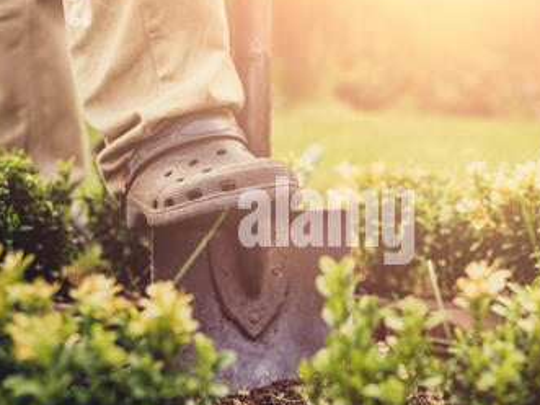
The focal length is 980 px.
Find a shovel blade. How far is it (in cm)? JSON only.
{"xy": [221, 312], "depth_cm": 111.9}
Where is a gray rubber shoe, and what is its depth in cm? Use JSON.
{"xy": [196, 173], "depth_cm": 101.0}
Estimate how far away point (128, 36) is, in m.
1.052
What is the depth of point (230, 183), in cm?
99.7
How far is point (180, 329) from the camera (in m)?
0.780
